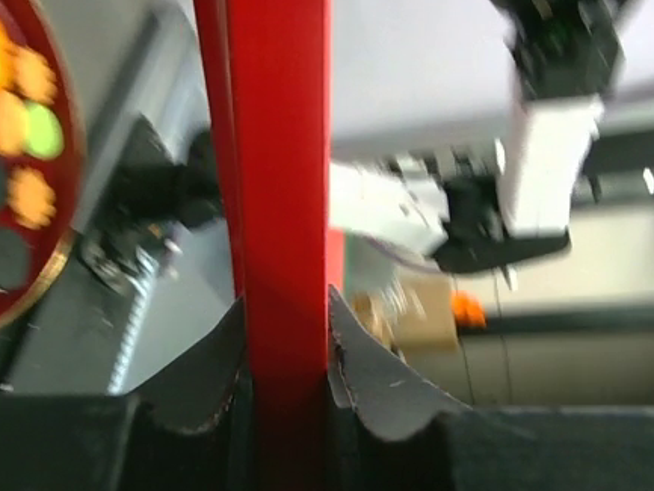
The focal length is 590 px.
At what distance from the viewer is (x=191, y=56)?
78.7 cm

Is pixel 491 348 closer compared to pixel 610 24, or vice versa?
pixel 610 24

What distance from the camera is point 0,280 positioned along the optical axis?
40.1cm

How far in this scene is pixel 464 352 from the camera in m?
4.10

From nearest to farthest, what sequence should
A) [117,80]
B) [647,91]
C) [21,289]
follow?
[21,289] → [117,80] → [647,91]

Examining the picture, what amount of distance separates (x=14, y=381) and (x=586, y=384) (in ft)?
13.09

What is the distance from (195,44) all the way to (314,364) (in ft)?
2.62

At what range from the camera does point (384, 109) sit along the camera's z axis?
86.9 centimetres

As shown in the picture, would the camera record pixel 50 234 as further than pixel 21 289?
Yes

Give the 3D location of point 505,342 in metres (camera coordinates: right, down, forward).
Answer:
(1.184, 0.642, 4.057)

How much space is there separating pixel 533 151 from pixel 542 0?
0.482ft

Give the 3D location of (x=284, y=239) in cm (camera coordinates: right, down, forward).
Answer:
(-0.6, -0.1, 8.2)

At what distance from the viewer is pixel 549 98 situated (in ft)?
1.34

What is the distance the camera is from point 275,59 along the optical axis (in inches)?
2.76

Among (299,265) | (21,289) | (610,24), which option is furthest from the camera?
(21,289)

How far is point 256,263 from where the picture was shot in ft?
0.27

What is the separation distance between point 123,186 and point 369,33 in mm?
389

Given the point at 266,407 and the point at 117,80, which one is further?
the point at 117,80

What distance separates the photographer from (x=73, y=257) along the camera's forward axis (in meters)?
0.51

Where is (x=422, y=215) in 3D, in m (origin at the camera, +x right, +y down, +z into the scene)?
(0.091, -0.030, 0.580)

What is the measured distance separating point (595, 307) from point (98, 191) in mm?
3966

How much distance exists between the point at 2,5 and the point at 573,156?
473 mm

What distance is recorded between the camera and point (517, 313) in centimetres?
408.9
